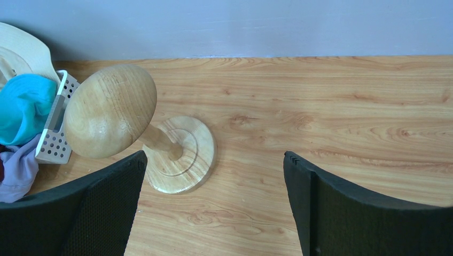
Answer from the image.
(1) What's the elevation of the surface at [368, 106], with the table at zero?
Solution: 0 mm
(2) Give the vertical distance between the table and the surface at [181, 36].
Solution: 72 mm
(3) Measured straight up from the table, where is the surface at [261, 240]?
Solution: 0 mm
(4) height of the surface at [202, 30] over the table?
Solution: 82 mm
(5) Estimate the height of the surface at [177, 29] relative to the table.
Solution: 92 mm
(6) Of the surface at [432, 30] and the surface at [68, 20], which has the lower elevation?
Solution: The surface at [432, 30]
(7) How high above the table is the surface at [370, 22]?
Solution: 83 mm
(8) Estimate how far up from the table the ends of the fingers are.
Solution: 268 mm
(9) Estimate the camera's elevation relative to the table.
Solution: 406 mm
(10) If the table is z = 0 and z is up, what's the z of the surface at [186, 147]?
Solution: 27 mm
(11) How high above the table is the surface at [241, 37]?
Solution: 59 mm
